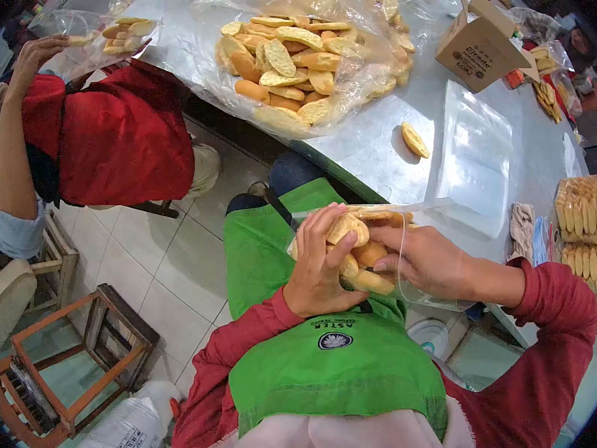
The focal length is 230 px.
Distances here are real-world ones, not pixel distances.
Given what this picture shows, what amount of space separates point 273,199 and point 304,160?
0.102m

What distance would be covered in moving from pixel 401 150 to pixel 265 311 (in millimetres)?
353

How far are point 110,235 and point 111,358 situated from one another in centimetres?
98.3

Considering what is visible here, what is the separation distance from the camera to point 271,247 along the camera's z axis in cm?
48.9

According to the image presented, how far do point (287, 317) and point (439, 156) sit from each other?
15.49 inches

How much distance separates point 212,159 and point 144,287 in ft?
2.994

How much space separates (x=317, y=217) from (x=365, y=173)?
15.8 cm

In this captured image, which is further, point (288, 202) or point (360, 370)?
point (288, 202)

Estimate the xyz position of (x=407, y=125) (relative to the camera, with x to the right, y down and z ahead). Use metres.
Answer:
(0.202, -0.182, 0.364)

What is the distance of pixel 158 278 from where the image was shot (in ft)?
3.392

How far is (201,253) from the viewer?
41.33 inches

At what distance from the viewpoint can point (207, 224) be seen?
1.036m

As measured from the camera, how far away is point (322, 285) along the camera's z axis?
0.845ft

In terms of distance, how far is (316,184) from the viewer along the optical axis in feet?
1.421

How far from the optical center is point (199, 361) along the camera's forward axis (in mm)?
295

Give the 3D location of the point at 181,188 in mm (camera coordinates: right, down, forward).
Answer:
(-335, -102, 593)

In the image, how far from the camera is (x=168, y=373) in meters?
1.029

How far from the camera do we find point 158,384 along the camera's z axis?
0.852 m

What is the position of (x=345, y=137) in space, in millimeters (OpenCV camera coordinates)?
(81, -149, 372)
